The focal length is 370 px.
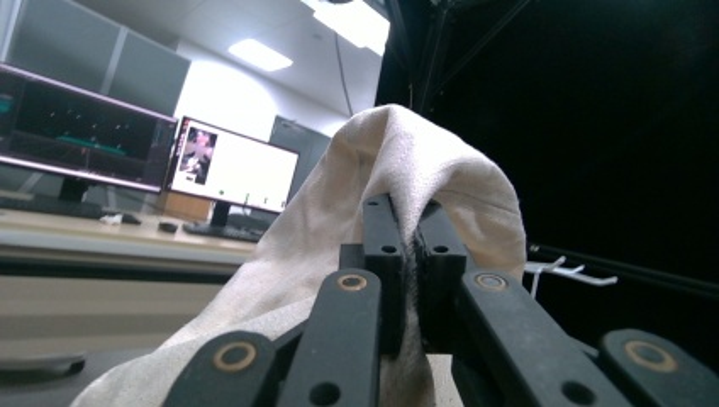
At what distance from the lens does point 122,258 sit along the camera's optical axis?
1264mm

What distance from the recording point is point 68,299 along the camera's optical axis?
122.5 centimetres

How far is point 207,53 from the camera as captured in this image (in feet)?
13.08

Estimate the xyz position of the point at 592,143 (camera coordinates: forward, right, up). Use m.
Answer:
(1.173, 0.747, 0.194)

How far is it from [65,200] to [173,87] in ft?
2.74

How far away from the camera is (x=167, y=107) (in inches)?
81.09

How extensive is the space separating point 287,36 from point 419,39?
9.441 ft

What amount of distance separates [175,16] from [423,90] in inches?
121.03

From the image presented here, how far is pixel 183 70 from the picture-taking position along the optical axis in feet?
6.88

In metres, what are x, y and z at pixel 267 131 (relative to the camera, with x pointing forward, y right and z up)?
(4.475, -1.127, 0.880)

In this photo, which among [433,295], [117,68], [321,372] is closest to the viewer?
[321,372]

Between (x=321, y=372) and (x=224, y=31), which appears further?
(x=224, y=31)

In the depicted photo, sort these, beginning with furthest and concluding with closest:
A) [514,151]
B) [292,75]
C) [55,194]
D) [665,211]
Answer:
[292,75] > [55,194] > [514,151] > [665,211]

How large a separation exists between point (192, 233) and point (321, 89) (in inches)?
133.85

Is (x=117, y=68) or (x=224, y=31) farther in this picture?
(x=224, y=31)

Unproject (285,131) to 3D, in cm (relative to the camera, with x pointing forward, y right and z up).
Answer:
(441.6, -88.8, 86.8)

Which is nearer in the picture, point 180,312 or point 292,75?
point 180,312

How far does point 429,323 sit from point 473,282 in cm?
1.8

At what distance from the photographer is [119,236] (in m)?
1.27

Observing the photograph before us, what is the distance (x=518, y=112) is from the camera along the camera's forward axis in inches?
55.72

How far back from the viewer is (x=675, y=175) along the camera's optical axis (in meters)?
0.99

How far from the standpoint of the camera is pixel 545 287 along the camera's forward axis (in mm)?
1243

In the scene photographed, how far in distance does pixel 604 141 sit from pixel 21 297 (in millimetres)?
1887
